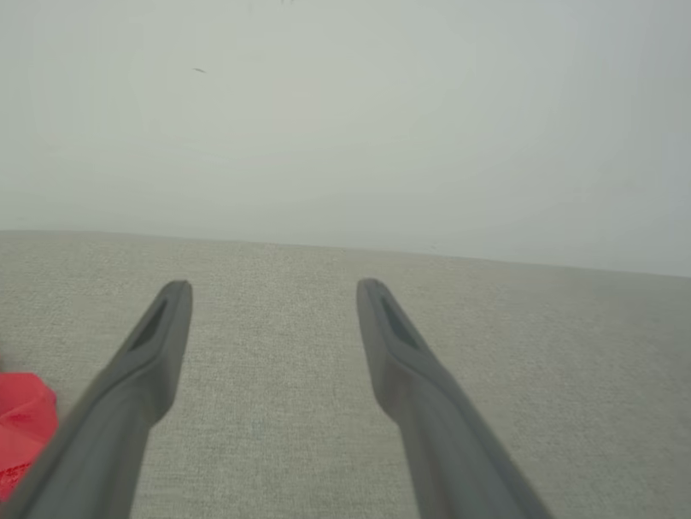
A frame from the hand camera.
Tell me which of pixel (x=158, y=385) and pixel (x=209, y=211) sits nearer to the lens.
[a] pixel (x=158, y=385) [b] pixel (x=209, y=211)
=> [a]
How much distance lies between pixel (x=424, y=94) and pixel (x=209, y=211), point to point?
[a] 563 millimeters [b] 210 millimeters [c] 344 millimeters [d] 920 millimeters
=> [c]
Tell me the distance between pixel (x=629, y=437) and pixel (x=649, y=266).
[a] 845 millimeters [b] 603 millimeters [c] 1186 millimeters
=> [b]
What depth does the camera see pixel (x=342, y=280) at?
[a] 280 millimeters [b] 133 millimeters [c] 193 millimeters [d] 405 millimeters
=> [d]
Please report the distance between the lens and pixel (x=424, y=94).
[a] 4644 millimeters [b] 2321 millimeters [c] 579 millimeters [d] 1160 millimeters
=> [c]
